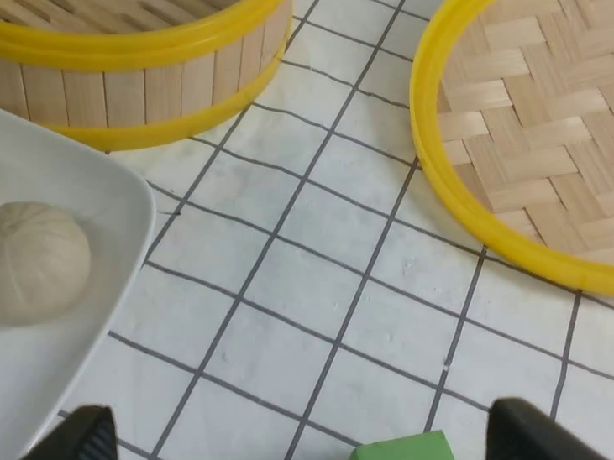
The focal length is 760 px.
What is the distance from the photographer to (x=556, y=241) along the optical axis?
38.0 centimetres

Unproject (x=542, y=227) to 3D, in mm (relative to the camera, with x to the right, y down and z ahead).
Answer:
(116, -1, 384)

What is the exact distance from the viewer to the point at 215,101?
392 mm

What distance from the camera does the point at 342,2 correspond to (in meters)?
0.488

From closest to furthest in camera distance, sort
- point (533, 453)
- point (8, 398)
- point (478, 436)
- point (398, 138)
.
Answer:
1. point (533, 453)
2. point (8, 398)
3. point (478, 436)
4. point (398, 138)

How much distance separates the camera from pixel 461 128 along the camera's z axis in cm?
40.8

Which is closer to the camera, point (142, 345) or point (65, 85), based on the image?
point (142, 345)

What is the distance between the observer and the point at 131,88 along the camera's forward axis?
0.357 metres

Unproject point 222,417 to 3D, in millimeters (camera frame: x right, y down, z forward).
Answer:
(-34, 76, 306)

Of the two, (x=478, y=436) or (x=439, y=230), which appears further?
(x=439, y=230)

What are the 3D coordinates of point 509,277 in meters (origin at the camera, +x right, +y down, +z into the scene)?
(0.098, 0.023, 0.374)

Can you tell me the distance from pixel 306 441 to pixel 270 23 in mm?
210

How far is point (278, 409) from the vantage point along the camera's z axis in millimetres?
312

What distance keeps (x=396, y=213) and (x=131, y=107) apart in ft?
0.461

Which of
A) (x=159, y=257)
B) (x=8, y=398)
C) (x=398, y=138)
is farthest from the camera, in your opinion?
(x=398, y=138)

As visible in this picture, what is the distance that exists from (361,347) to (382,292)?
0.032 metres

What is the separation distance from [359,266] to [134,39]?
14.6 cm

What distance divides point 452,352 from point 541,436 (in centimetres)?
24.5

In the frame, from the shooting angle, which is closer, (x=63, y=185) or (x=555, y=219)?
(x=63, y=185)

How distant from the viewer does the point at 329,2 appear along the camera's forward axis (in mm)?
486

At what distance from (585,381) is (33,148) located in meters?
0.275

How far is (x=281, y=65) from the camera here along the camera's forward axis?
44.5cm

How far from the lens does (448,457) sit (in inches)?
10.71
